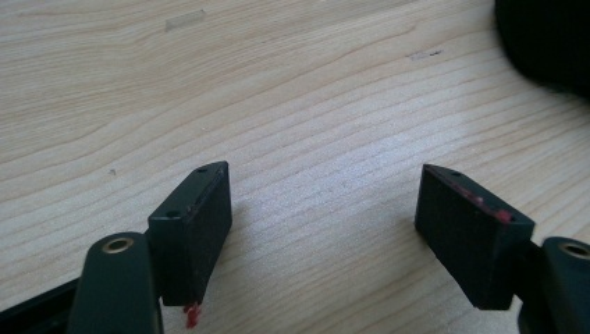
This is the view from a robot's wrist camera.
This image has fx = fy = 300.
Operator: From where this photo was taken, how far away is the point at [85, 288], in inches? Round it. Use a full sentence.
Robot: The range from the camera to the point at [85, 288] is 2 in.
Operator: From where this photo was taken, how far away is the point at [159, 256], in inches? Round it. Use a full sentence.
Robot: The range from the camera to the point at [159, 256] is 3 in.
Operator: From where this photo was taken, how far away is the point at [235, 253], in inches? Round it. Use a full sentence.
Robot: The range from the camera to the point at [235, 253] is 5 in.
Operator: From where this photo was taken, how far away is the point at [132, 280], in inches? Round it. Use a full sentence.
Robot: The range from the camera to the point at [132, 280] is 2 in.
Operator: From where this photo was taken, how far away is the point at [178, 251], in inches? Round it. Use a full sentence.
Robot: The range from the camera to the point at [178, 251] is 3 in.
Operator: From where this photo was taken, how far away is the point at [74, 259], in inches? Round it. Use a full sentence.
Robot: The range from the camera to the point at [74, 259] is 5 in.
